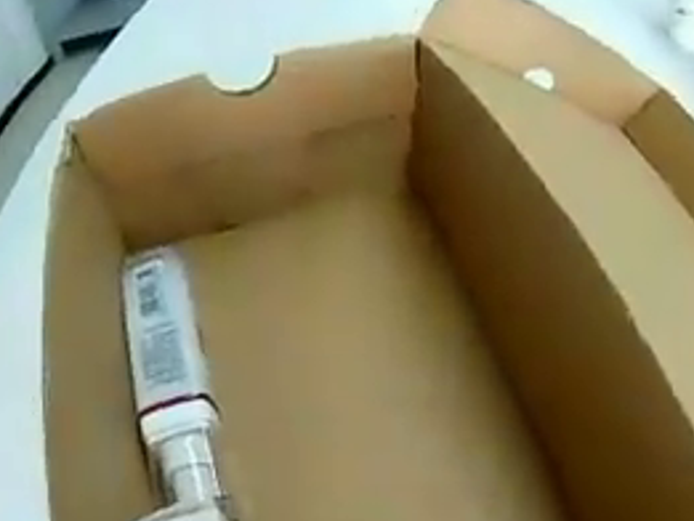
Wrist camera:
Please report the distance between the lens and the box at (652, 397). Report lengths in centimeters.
approximately 13 centimeters
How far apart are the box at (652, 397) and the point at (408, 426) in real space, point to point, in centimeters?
approximately 10 centimeters
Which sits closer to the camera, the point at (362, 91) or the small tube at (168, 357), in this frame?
the small tube at (168, 357)
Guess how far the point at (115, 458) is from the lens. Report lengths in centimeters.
approximately 16 centimeters
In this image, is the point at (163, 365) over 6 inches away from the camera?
yes
